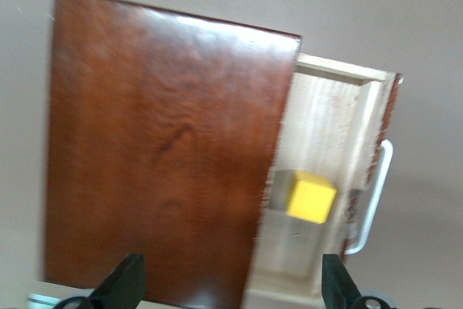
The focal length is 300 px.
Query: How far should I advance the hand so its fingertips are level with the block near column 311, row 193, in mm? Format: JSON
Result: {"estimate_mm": 219}
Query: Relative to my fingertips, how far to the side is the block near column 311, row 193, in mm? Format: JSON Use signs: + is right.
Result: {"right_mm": 84}
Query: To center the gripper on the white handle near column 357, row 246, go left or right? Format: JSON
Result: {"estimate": "right"}
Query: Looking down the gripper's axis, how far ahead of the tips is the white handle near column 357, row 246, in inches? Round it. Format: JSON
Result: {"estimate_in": 10}
